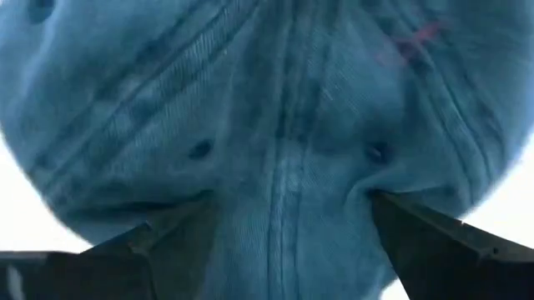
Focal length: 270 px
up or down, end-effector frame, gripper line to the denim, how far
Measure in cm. up: 4.2
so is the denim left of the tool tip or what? No.
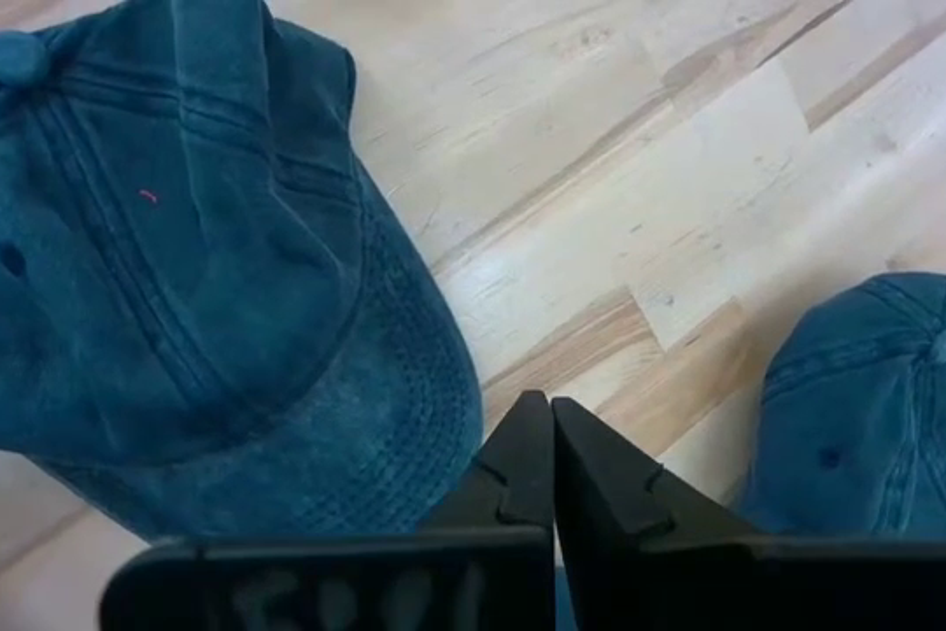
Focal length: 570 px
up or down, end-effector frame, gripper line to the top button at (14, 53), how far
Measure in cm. up: 7.4
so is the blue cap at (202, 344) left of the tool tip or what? Yes.
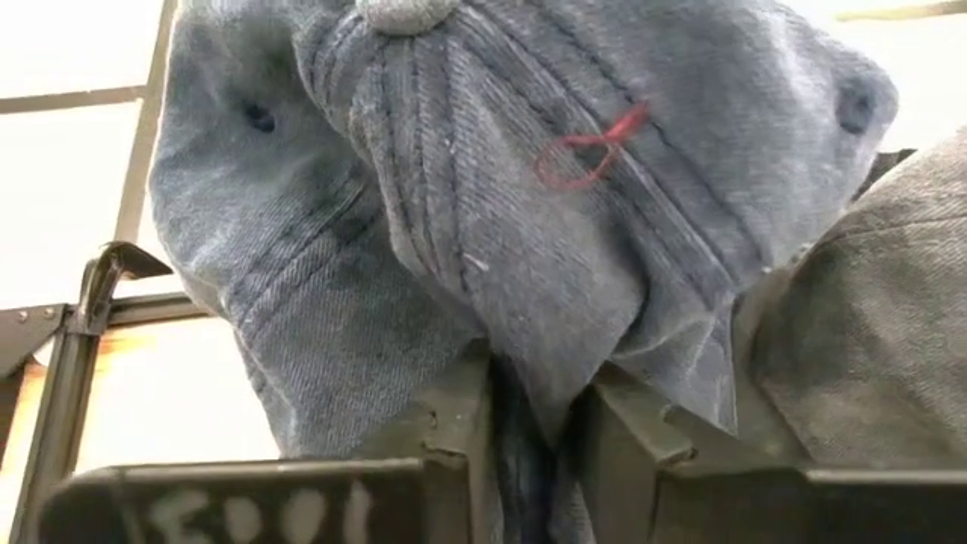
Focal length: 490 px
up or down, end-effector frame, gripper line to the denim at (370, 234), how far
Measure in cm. up: 2.8
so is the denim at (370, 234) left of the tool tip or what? Yes.
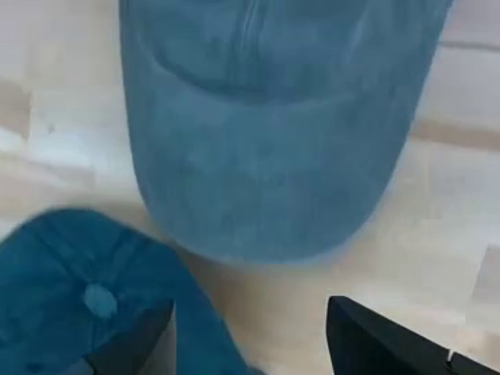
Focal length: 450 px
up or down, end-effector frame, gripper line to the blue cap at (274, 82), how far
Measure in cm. up: 5.4
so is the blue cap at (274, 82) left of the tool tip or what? No.
